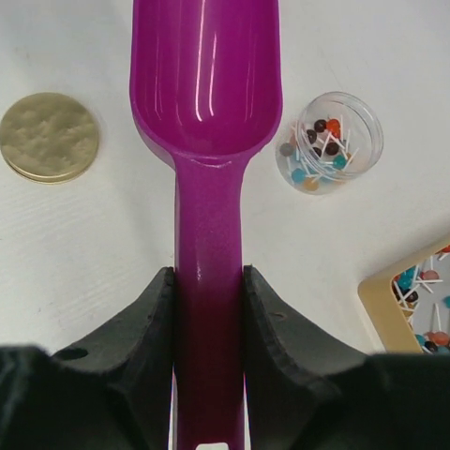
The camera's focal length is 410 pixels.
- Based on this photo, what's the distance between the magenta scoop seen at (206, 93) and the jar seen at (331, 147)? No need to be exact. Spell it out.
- Twenty-nine centimetres
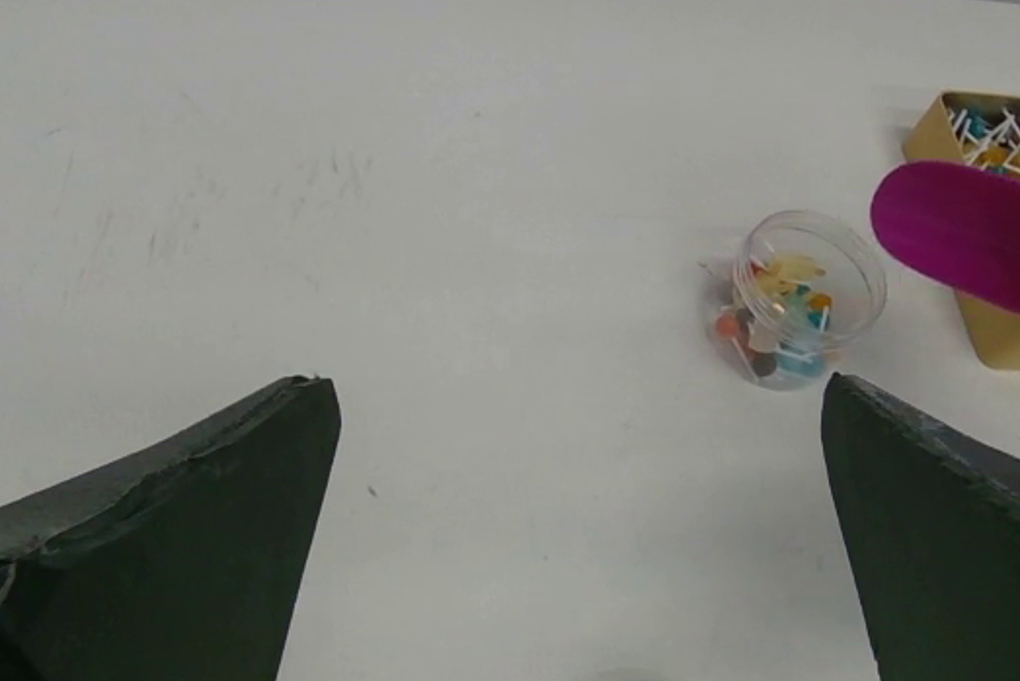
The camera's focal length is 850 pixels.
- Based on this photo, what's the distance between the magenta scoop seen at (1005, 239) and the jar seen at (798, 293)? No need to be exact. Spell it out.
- Twelve centimetres
